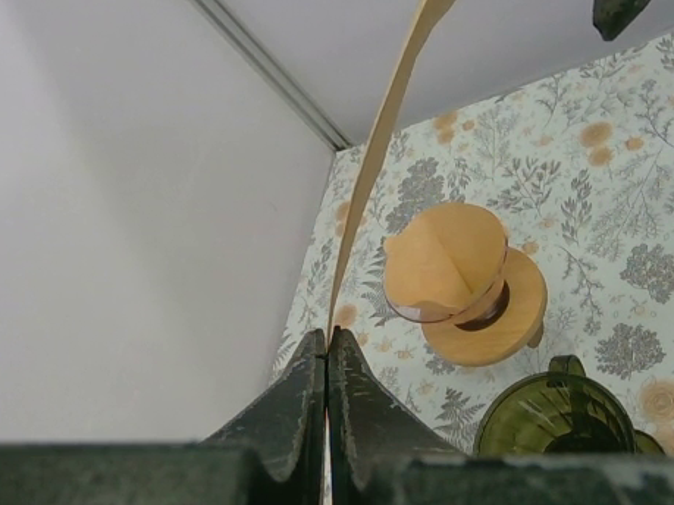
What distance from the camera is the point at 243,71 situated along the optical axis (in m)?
0.963

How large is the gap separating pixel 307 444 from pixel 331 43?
94.4 cm

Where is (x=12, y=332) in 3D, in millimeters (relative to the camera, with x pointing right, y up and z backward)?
(-345, -85, -604)

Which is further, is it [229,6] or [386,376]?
[229,6]

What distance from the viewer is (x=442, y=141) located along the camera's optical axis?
0.914 m

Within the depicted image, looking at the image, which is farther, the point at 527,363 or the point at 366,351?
the point at 366,351

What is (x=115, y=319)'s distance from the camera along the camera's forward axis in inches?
27.46

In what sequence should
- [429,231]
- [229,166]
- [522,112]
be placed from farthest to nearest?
[229,166]
[522,112]
[429,231]

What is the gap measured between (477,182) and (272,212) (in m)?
0.337

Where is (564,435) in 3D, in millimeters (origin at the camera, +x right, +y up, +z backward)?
(156, -126, -390)

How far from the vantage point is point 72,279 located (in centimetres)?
66.6

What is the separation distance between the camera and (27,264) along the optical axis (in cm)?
62.9

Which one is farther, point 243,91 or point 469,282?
point 243,91

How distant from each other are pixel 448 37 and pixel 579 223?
387 mm

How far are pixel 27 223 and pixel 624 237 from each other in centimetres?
66.1

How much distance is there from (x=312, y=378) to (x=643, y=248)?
0.599m

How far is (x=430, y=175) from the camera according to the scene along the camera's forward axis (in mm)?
887

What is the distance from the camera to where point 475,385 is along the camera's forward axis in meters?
0.644

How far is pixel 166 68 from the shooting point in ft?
2.754

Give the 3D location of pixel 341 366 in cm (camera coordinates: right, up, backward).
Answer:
(0.1, -2.3, -11.7)

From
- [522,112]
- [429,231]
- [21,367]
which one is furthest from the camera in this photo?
[522,112]

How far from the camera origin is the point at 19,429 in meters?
0.589

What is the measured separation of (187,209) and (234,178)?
0.112 meters
